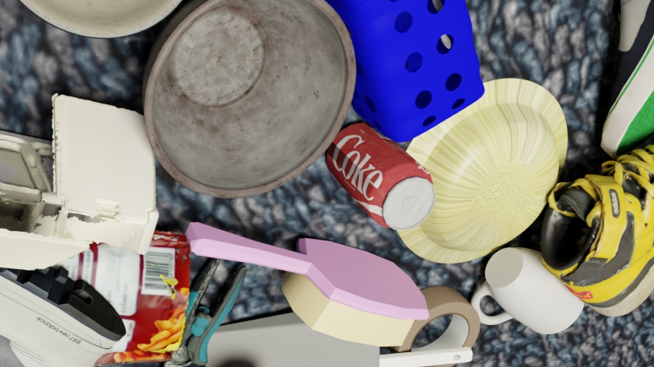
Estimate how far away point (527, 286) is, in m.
0.69
